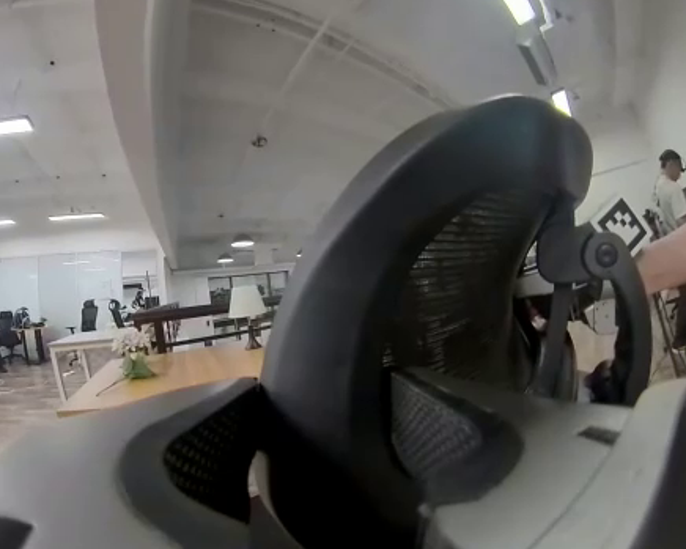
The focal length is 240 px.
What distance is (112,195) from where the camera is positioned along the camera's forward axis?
3075 millimetres

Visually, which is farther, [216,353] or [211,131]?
[211,131]

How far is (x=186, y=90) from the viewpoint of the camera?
1741 millimetres

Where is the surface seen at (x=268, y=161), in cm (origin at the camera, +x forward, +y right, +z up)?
(343.6, -116.8, 182.9)

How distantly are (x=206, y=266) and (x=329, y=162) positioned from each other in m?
3.631

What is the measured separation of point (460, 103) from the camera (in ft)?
8.558

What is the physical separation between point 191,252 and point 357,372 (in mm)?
5915

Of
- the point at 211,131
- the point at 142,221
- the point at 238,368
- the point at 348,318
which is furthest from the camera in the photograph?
the point at 142,221

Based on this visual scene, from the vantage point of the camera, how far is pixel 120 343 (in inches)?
30.41

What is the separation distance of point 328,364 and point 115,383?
44.96 inches

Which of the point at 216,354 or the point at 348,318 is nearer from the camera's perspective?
the point at 348,318

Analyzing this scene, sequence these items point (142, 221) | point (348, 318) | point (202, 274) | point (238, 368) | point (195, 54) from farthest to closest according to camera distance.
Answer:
point (202, 274) > point (142, 221) > point (195, 54) > point (238, 368) > point (348, 318)

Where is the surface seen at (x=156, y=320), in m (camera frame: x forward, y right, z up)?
(1.188, -1.135, -0.299)

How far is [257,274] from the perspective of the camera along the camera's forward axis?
5400 millimetres

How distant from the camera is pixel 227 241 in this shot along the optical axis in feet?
17.231

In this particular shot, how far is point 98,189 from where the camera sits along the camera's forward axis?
273.4 cm

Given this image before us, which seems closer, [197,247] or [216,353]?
[216,353]

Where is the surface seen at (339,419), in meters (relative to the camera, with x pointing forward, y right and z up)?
(0.068, 0.000, -0.045)

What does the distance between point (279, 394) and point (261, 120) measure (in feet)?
10.997

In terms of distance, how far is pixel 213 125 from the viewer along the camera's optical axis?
2376 millimetres

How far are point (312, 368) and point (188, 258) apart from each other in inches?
231.59

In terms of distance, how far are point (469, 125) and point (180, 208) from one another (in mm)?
5244

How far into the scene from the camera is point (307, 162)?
373.0 cm
